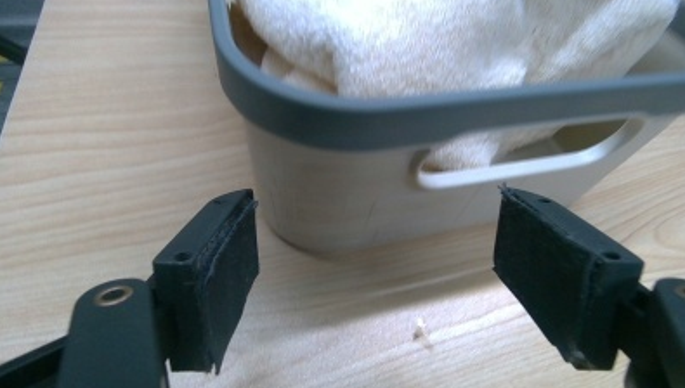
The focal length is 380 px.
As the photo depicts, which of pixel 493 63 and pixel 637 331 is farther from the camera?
pixel 493 63

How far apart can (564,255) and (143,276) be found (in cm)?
14.9

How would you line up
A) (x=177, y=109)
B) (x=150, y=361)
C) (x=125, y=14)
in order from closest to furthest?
(x=150, y=361) < (x=177, y=109) < (x=125, y=14)

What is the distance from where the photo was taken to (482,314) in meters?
0.160

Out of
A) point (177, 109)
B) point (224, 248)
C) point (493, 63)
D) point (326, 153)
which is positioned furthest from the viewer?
point (177, 109)

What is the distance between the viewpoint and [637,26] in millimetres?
144

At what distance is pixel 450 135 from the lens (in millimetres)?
104

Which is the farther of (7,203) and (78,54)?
(78,54)

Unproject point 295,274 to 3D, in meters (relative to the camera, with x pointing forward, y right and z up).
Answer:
(0.161, -0.020, -0.035)

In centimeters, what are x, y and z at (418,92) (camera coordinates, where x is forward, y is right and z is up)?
(12.0, 2.4, 3.2)

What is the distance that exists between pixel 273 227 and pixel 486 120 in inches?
4.02

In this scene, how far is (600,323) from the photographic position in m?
0.071

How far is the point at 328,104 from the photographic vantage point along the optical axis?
0.089 meters

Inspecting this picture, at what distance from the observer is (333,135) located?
95 mm

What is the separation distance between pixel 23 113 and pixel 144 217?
100 mm

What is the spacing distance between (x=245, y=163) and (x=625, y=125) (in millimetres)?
165

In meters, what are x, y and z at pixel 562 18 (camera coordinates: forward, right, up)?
(0.145, 0.085, 0.068)

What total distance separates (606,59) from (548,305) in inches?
4.86

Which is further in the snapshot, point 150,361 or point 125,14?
point 125,14

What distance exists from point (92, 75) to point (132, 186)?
9.3cm

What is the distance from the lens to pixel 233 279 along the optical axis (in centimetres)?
8.4

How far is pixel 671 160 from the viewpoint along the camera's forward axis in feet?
0.775

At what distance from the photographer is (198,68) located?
0.236m
